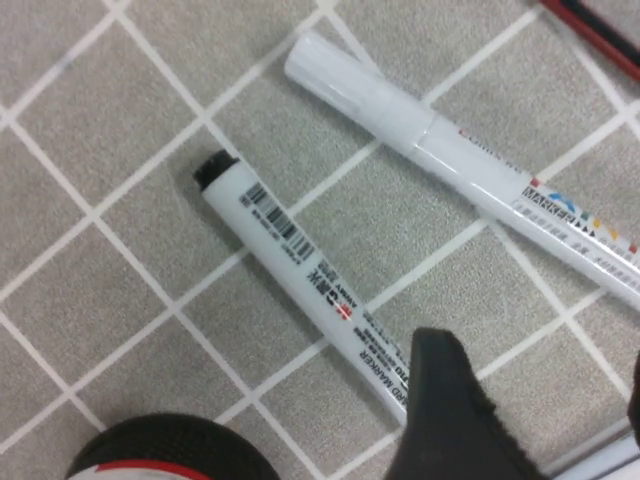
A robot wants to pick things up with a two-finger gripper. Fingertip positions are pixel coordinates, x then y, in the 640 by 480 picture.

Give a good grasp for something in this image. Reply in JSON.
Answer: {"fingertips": [[268, 316], [362, 239]]}

